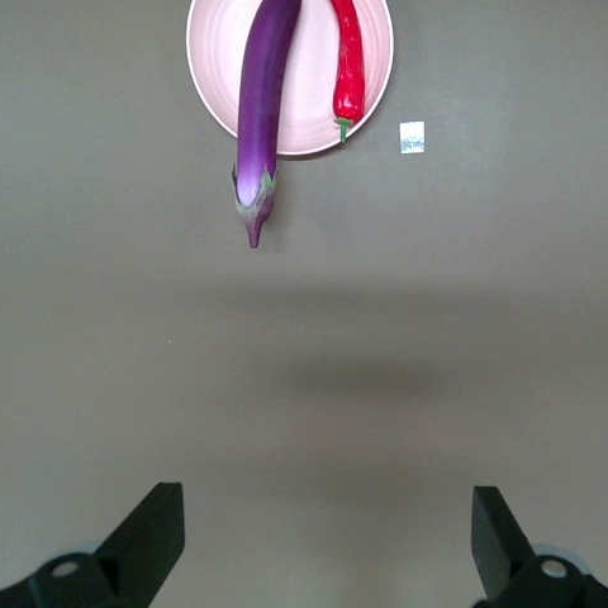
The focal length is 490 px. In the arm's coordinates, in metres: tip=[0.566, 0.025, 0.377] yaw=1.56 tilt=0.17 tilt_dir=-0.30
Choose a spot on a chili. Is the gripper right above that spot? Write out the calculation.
Chili: pixel (351, 65)
Going straight down, the gripper lands at: (368, 278)
Error right in the image ≈ -0.012 m
Error up in the image ≈ 0.210 m
Image right, in the arm's axes = (cos(yaw), sin(yaw)) = (cos(1.56), sin(1.56)) = (0.011, 1.000)
Image up, in the arm's axes = (-sin(yaw), cos(yaw)) = (-1.000, 0.011)
Move = error right × image right + error up × image up = -0.012 × (0.011, 1.000) + 0.210 × (-1.000, 0.011) = (-0.210, -0.010) m
New position = tip + move = (0.566, 0.025) + (-0.210, -0.010) = (0.356, 0.015) m
Length of the move = √((-0.210)² + (-0.010)²) = 0.210 m
Lined up (within 0.02 m)? 0.210 ≥ 0.02, so no
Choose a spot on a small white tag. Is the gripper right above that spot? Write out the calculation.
Small white tag: pixel (411, 138)
Going straight down, the gripper lands at: (368, 278)
Error right in the image ≈ 0.045 m
Error up in the image ≈ 0.145 m
Image right, in the arm's axes = (cos(yaw), sin(yaw)) = (cos(1.56), sin(1.56)) = (0.011, 1.000)
Image up, in the arm's axes = (-sin(yaw), cos(yaw)) = (-1.000, 0.011)
Move = error right × image right + error up × image up = 0.045 × (0.011, 1.000) + 0.145 × (-1.000, 0.011) = (-0.145, 0.047) m
New position = tip + move = (0.566, 0.025) + (-0.145, 0.047) = (0.421, 0.072) m
Length of the move = √((-0.145)² + 0.047²) = 0.152 m
Lined up (within 0.02 m)? 0.152 ≥ 0.02, so no
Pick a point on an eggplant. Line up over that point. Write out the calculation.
Eggplant: pixel (262, 114)
Going straight down, the gripper lands at: (368, 278)
Error right in the image ≈ -0.094 m
Error up in the image ≈ 0.165 m
Image right, in the arm's axes = (cos(yaw), sin(yaw)) = (cos(1.56), sin(1.56)) = (0.011, 1.000)
Image up, in the arm's axes = (-sin(yaw), cos(yaw)) = (-1.000, 0.011)
Move = error right × image right + error up × image up = -0.094 × (0.011, 1.000) + 0.165 × (-1.000, 0.011) = (-0.166, -0.092) m
New position = tip + move = (0.566, 0.025) + (-0.166, -0.092) = (0.400, -0.067) m
Length of the move = √((-0.166)² + (-0.092)²) = 0.190 m
Lined up before the move (within 0.02 m)? 0.190 ≥ 0.02, so no
